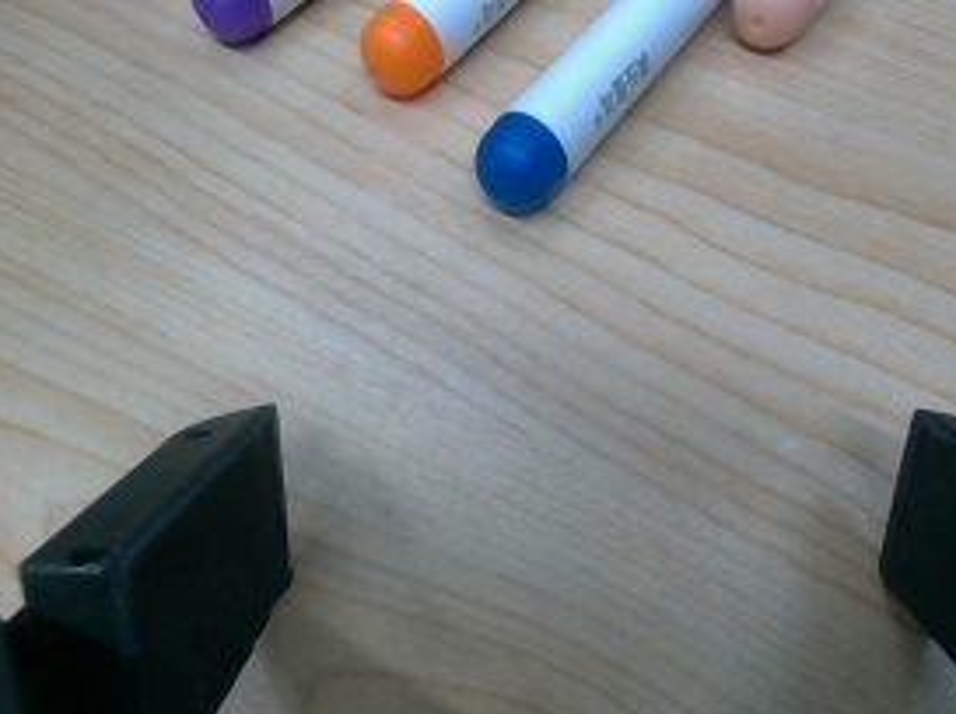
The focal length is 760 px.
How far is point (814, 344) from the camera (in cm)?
11.8
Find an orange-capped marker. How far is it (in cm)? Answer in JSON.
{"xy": [404, 64], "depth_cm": 13.5}
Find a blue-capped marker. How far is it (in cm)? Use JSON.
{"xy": [541, 141], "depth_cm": 12.1}
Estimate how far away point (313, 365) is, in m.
0.117
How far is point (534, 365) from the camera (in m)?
0.117
